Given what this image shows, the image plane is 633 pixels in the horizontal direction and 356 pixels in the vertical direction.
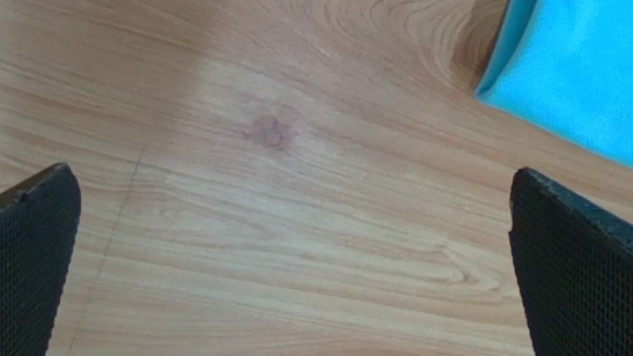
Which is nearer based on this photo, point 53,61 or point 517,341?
point 53,61

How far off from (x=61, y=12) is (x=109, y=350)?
11.5cm

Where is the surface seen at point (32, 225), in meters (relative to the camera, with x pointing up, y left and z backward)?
(-0.008, 0.047, -0.123)

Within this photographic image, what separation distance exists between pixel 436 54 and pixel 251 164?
0.254ft

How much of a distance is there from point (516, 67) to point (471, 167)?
0.148ft

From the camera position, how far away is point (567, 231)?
121 millimetres

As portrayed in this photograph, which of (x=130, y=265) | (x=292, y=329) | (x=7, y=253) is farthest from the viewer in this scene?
(x=292, y=329)

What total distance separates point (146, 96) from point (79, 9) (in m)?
0.034

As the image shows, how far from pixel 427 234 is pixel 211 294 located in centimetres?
8.4

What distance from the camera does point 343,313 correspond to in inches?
11.26

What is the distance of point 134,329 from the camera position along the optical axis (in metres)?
0.260

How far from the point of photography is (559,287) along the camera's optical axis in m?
0.125

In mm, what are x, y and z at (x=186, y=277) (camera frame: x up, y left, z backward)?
(-34, 45, -261)

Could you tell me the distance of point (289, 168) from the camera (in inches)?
10.32

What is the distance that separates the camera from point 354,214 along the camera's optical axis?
0.904ft

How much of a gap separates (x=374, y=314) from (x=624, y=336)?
7.62 inches

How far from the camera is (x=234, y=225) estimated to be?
26.2 centimetres

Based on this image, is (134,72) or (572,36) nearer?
(134,72)

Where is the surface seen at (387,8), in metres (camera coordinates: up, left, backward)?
(0.059, -0.024, -0.257)

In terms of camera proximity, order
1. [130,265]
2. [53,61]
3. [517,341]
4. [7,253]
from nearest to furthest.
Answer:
[7,253], [53,61], [130,265], [517,341]

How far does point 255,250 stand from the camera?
0.875ft

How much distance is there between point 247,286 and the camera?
0.269 m
